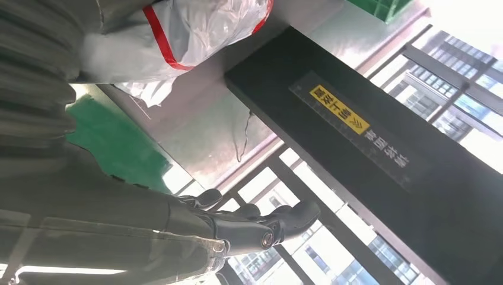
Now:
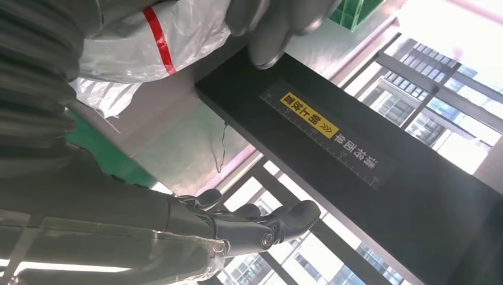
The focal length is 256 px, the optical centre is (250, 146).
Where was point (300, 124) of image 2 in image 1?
[329, 118]
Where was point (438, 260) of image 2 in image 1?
[469, 266]
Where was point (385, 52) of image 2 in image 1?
[413, 45]
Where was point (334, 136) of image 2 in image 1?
[365, 132]
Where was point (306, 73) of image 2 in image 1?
[338, 66]
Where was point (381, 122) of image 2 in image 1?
[416, 120]
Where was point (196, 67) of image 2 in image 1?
[225, 56]
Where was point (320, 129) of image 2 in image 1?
[350, 124]
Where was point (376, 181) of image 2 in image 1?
[407, 181]
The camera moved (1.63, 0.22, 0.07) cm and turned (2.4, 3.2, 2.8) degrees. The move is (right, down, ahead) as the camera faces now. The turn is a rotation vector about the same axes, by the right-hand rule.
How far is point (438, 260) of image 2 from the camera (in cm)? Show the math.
Match in image 1: (469, 266)
Lens distortion: small
Without the rotation = (469, 266) rotated by (-2.4, -3.2, -2.8) degrees = (455, 263)
Parallax in x = 455 − 438 = 17 px
Pixels from centre = 455 − 250 = 205 px
Depth = (focal length × move right − pixels from centre × move ahead) / parallax = (256 × 1.63 − 205 × 0.07) / 17 = (417.28 − 14.35) / 17 = 402.93 / 17 = 23.7 cm
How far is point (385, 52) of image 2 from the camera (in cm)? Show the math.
Match in image 1: (413, 45)
Lens distortion: small
Without the rotation = (413, 45) rotated by (-2.4, -3.2, -2.8) degrees = (387, 53)
Parallax in x = 387 − 385 = 2 px, too small to triangulate
Depth by eye ≈ 234.2 cm
